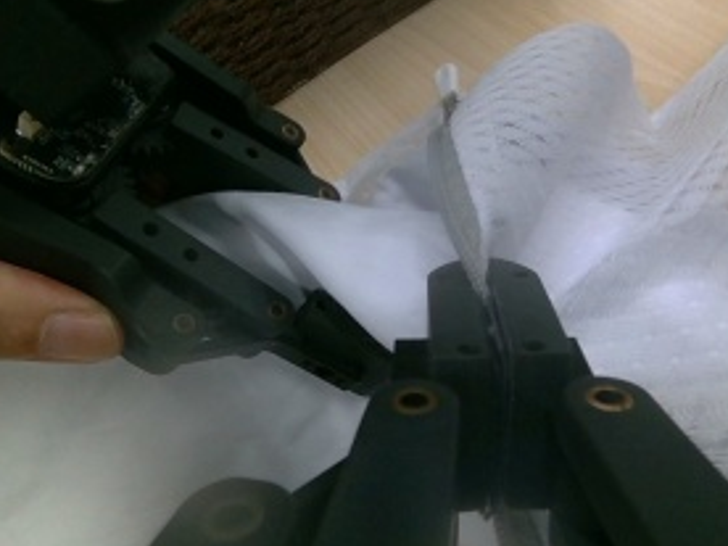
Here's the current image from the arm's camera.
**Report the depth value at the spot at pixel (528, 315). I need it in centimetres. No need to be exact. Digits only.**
9

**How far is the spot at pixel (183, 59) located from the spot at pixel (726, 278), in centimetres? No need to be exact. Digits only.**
20

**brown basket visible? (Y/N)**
Y

